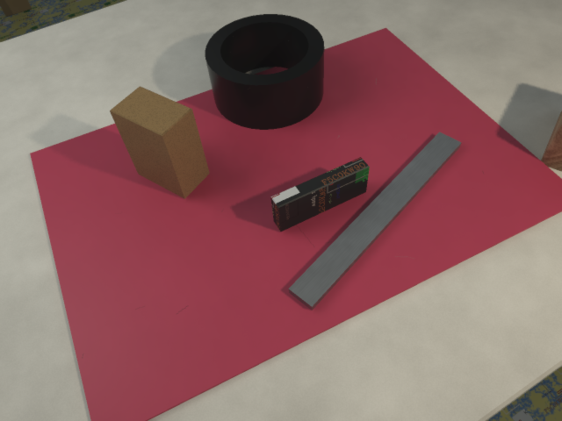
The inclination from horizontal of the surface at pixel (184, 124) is 90°.
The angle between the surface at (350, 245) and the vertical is 90°.
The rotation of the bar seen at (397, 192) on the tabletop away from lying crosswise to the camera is 48°.
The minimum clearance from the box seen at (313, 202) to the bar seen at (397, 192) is 11 mm.
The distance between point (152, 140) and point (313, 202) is 121 mm.
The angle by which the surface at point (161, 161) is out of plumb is 0°.
